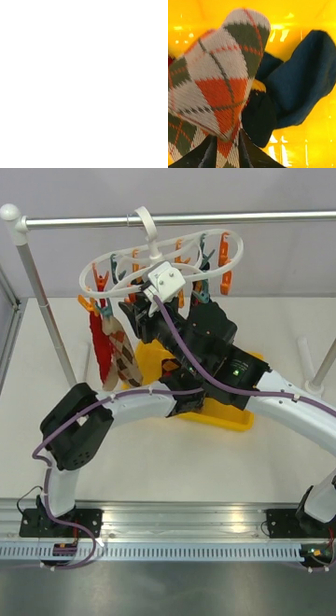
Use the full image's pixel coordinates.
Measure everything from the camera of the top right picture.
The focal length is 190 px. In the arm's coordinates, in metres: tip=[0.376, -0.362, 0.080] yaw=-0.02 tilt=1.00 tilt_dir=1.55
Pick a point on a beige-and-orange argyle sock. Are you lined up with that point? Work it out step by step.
Beige-and-orange argyle sock: at (211, 83)
Spot straight below the gripper: (226, 133)
Gap right in the picture ≈ -0.009 m
Gap up in the picture ≈ 0.030 m
Picture right, in the arm's axes = (cos(yaw), sin(yaw)) = (cos(-0.02), sin(-0.02)) = (1.000, -0.020)
Picture up, in the arm's axes = (-sin(yaw), cos(yaw)) = (0.020, 1.000)
Move = gap right × picture right + gap up × picture up = -0.009 × (1.000, -0.020) + 0.030 × (0.020, 1.000) = (-0.008, 0.030) m
Goal = tip + move = (0.376, -0.362) + (-0.008, 0.030) = (0.368, -0.332) m
Length of the move = √((-0.008)² + 0.030²) = 0.031 m
Lined up (within 0.02 m)? 0.031 ≥ 0.02, so no
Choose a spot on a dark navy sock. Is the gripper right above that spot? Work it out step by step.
Dark navy sock: at (305, 73)
Spot straight below the gripper: (226, 133)
Gap right in the picture ≈ 0.080 m
Gap up in the picture ≈ 0.060 m
Picture right, in the arm's axes = (cos(yaw), sin(yaw)) = (cos(-0.02), sin(-0.02)) = (1.000, -0.020)
Picture up, in the arm's axes = (-sin(yaw), cos(yaw)) = (0.020, 1.000)
Move = gap right × picture right + gap up × picture up = 0.080 × (1.000, -0.020) + 0.060 × (0.020, 1.000) = (0.081, 0.058) m
Goal = tip + move = (0.376, -0.362) + (0.081, 0.058) = (0.457, -0.304) m
Length of the move = √(0.081² + 0.058²) = 0.100 m
Lined up (within 0.02 m)? 0.100 ≥ 0.02, so no
